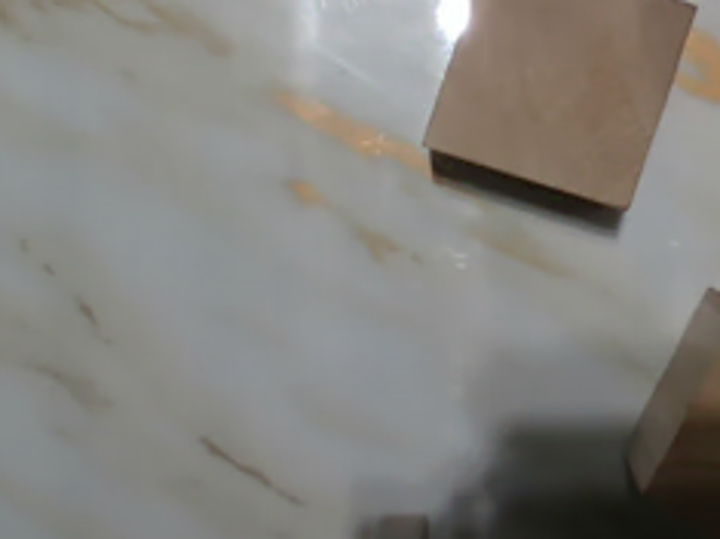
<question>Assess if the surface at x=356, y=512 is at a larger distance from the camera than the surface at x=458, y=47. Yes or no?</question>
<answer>yes</answer>
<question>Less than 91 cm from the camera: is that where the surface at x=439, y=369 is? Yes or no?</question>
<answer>yes</answer>
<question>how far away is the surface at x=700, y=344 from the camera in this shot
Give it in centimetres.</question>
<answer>38.8</answer>
